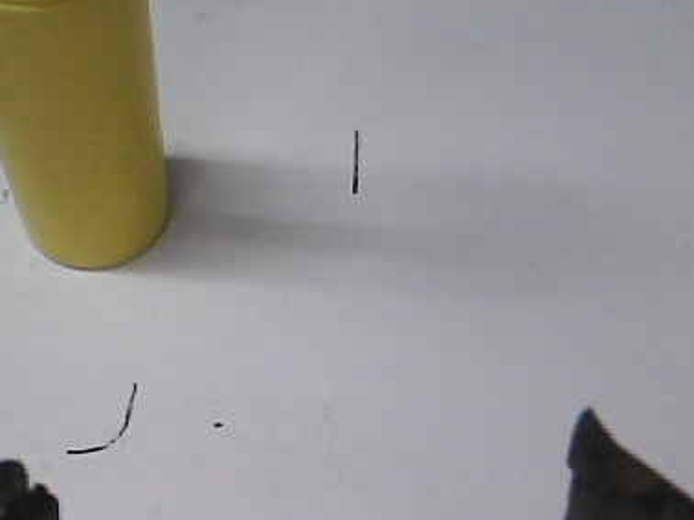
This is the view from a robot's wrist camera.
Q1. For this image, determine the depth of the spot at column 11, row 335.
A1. 356 mm

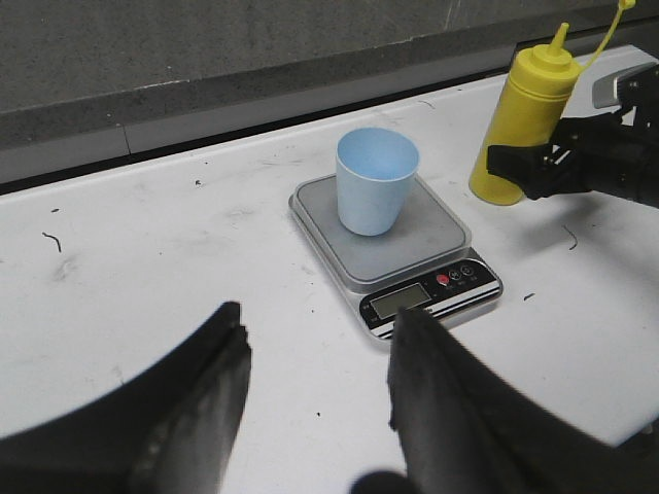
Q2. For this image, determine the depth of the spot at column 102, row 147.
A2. 568 mm

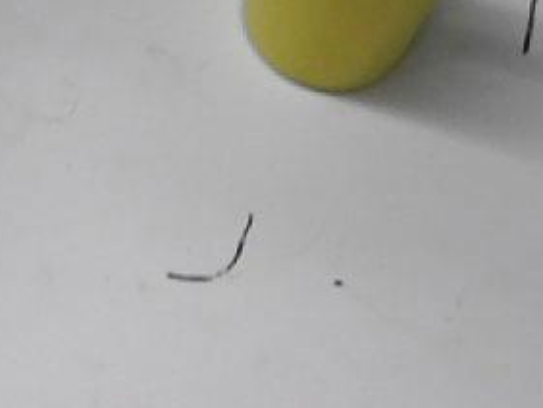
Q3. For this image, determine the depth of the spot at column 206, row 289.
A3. 306 mm

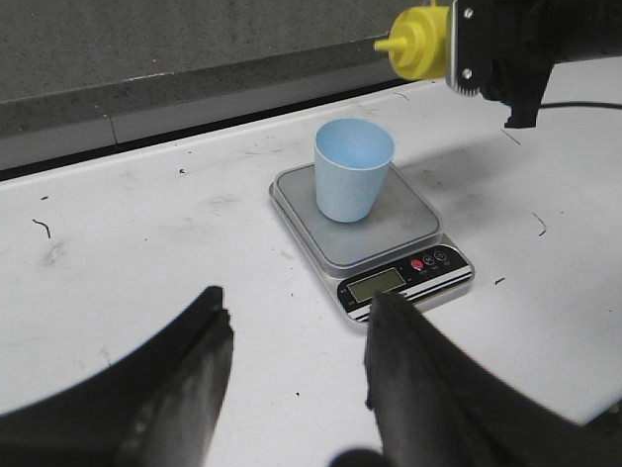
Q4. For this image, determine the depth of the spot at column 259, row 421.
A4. 389 mm

